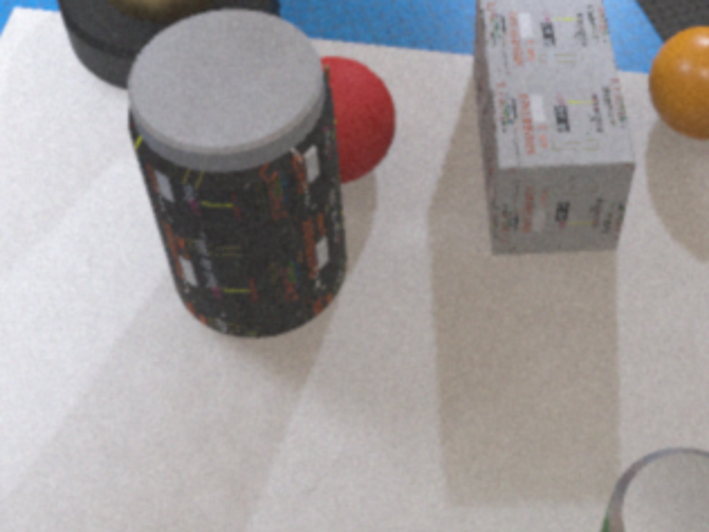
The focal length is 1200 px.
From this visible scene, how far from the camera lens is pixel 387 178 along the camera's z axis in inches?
24.92

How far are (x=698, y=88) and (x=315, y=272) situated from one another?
0.218 meters

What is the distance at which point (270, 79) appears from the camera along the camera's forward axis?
483 millimetres

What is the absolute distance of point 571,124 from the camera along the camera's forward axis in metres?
0.555

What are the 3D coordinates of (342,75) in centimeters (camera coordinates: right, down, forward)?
(-0.6, -9.5, 59.3)

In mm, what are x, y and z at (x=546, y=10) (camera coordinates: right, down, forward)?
(97, -129, 597)

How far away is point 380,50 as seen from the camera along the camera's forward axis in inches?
26.94

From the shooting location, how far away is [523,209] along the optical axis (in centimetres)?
57.0

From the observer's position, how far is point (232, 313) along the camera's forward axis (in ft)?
1.833

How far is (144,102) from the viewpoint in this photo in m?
0.479

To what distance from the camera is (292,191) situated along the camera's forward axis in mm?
494

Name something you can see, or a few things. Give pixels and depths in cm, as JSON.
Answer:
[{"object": "jar", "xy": [241, 169], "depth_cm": 47.5}, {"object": "box", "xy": [550, 115], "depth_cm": 55.9}]
